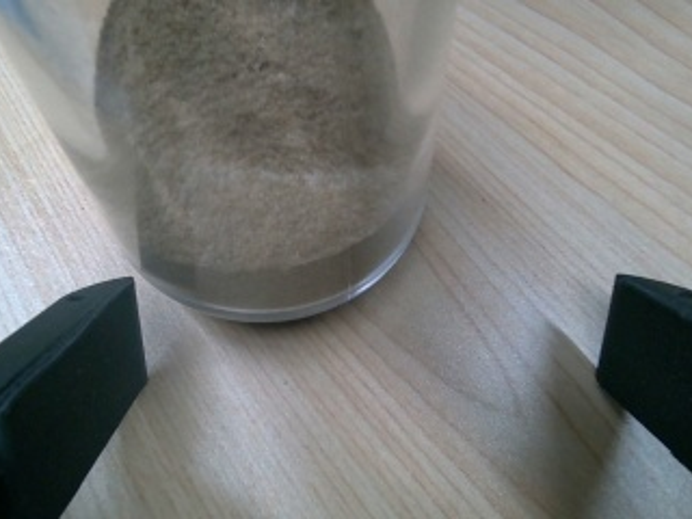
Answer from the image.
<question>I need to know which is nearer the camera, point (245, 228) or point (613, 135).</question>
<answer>Point (245, 228)</answer>
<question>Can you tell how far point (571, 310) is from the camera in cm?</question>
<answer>Approximately 12.2 centimetres</answer>
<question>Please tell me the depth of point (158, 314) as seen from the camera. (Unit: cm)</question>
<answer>Approximately 11.4 centimetres</answer>
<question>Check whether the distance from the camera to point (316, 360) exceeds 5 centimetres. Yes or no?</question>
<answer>Yes</answer>
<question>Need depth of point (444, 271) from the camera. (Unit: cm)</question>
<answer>Approximately 12.5 centimetres</answer>
